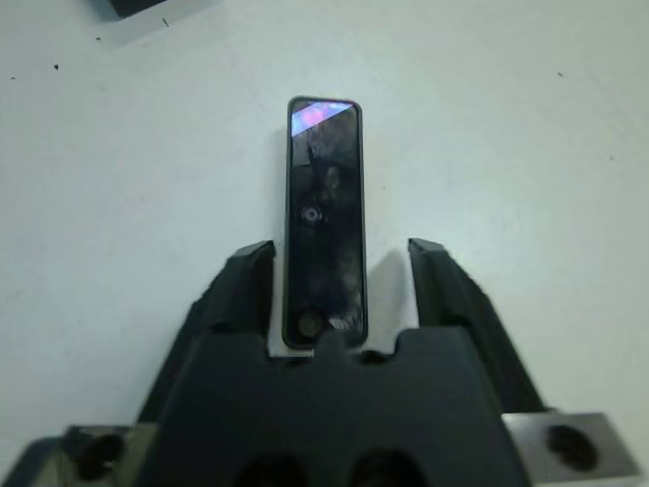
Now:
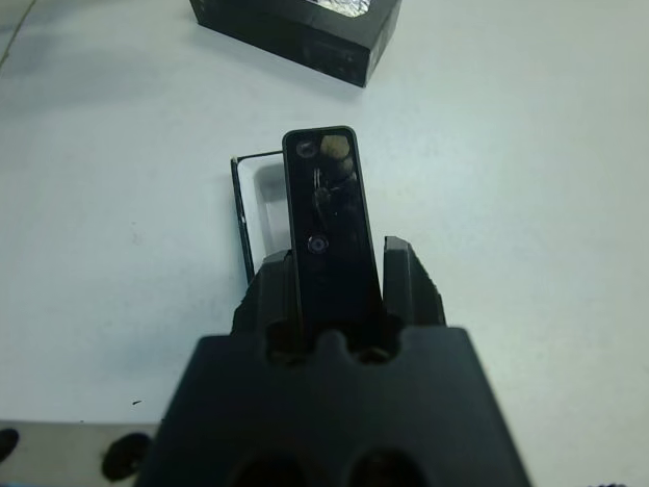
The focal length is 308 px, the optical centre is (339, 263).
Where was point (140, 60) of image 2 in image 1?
out of view
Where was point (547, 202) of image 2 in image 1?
out of view
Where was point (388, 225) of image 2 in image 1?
out of view
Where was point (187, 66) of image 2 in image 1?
out of view
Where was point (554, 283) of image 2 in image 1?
out of view
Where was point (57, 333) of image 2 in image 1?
out of view
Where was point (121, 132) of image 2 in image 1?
out of view
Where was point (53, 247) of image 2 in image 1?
out of view
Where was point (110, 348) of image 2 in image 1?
out of view
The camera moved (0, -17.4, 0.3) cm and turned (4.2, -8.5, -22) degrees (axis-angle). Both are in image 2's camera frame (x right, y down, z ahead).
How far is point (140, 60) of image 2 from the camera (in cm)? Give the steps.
In image 1: out of view, so can't triangulate
Estimated depth ≈ 17.4 cm
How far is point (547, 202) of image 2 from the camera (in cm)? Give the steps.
In image 1: out of view, so can't triangulate
Estimated depth ≈ 16.9 cm
